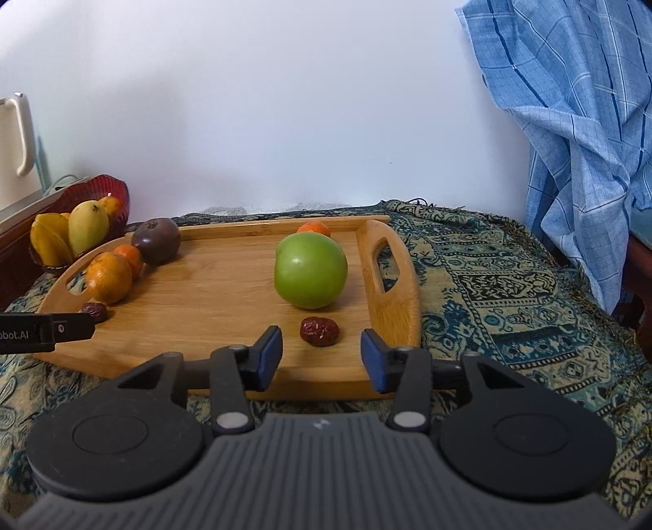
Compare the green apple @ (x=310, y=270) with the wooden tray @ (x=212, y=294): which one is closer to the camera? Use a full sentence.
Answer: Checking the green apple @ (x=310, y=270) against the wooden tray @ (x=212, y=294), the one with less depth is the green apple.
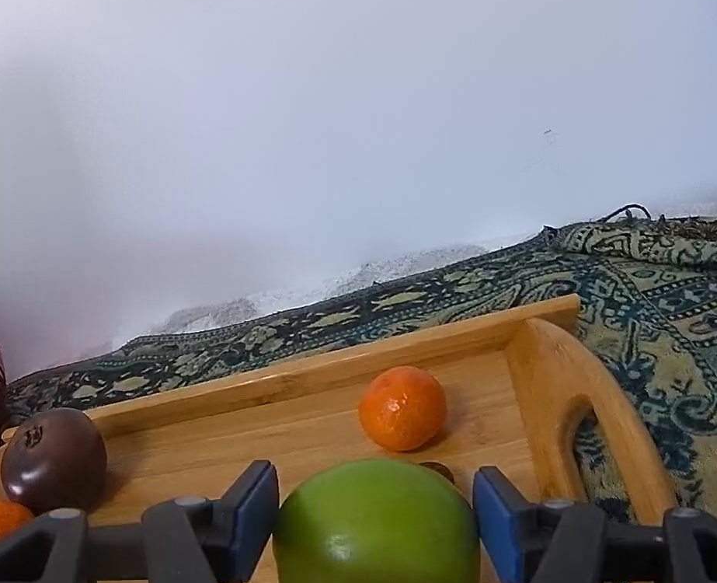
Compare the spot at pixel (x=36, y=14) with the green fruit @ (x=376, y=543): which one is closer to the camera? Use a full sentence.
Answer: Checking the spot at pixel (x=36, y=14) against the green fruit @ (x=376, y=543), the one with less depth is the green fruit @ (x=376, y=543).
